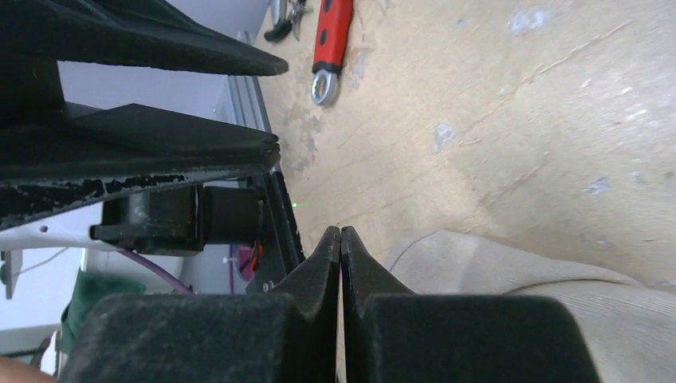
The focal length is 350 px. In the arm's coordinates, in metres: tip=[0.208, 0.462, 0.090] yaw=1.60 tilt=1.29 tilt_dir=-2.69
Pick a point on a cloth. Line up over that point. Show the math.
Cloth: pixel (451, 262)
Going straight down, the gripper lands at: (453, 237)
Offset right in the picture: about -0.001 m
Offset up in the picture: about -0.014 m
Picture right, in the arm's axes = (cos(yaw), sin(yaw)) = (cos(1.60), sin(1.60)) = (-0.029, 1.000)
Picture up, in the arm's axes = (-sin(yaw), cos(yaw)) = (-1.000, -0.029)
Move = offset right * picture right + offset up * picture up = -0.001 * (-0.029, 1.000) + (-0.014) * (-1.000, -0.029) = (0.014, -0.001) m
Target = tip + move = (0.208, 0.462) + (0.014, -0.001) = (0.222, 0.461) m
Distance to move = sqrt(0.014^2 + (-0.001)^2) = 0.014 m
Already lined up (within 0.02 m)? 0.014 < 0.02, so yes
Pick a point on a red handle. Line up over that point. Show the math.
Red handle: pixel (332, 37)
Going straight down, the gripper lands at: (453, 237)
Offset right in the picture: about -0.094 m
Offset up in the picture: about 0.168 m
Picture right, in the arm's axes = (cos(yaw), sin(yaw)) = (cos(1.60), sin(1.60)) = (-0.029, 1.000)
Picture up, in the arm's axes = (-sin(yaw), cos(yaw)) = (-1.000, -0.029)
Move = offset right * picture right + offset up * picture up = -0.094 * (-0.029, 1.000) + 0.168 * (-1.000, -0.029) = (-0.165, -0.099) m
Target = tip + move = (0.208, 0.462) + (-0.165, -0.099) = (0.043, 0.363) m
Distance to move = sqrt((-0.165)^2 + (-0.099)^2) = 0.192 m
Already lined up (within 0.02 m)? 0.192 >= 0.02, so no
